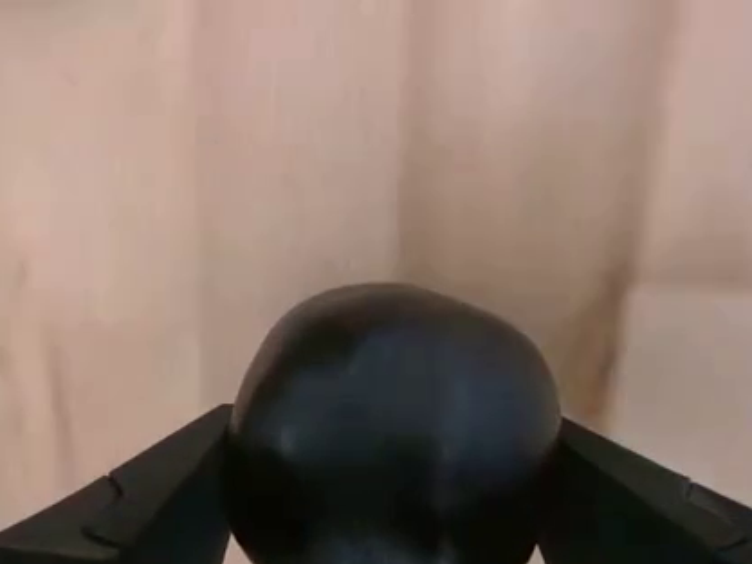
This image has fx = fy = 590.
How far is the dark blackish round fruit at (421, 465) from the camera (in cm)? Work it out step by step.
True span: about 4.5 cm
Opposite edges: (231, 427), (535, 489)
Span in pixels = sqrt((535 - 231)^2 + (489 - 427)^2) = 310 px
Distance = focal length * true span / span in pixels = 590 * 4.5 / 310 = 8.6 cm
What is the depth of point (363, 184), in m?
0.120
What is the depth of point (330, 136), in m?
0.120
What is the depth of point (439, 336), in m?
0.083
